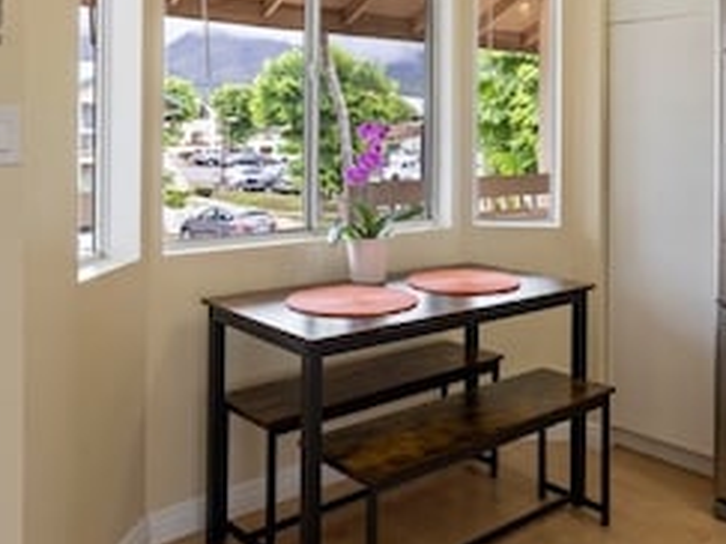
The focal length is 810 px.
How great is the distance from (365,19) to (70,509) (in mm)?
1846

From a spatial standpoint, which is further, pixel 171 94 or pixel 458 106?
pixel 458 106

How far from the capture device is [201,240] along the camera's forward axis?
9.03ft

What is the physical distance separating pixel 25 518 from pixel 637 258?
2134mm

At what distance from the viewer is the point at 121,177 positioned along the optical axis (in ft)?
8.14

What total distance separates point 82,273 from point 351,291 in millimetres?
798

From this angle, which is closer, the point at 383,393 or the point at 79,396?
the point at 79,396

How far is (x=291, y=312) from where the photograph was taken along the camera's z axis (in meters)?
2.41

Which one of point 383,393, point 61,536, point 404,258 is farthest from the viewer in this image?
point 404,258

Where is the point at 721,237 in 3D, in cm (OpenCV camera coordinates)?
(115, -11, 252)

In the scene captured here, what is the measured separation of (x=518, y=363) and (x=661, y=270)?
2.24 feet

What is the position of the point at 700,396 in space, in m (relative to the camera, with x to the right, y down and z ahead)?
(1.22, 0.43, 2.92)

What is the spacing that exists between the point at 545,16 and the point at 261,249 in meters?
1.49

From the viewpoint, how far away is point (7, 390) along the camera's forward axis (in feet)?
6.25

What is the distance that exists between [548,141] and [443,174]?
47 cm

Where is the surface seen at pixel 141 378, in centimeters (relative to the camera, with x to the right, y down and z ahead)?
(-64, 29, 259)

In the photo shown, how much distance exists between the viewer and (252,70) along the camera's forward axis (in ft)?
9.09

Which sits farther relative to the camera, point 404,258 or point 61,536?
point 404,258

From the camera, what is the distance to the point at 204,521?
278cm

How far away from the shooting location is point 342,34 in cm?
293

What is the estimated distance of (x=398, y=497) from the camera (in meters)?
2.96

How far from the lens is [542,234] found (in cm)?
321

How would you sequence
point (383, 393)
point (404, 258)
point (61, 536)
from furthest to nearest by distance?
point (404, 258) > point (383, 393) > point (61, 536)
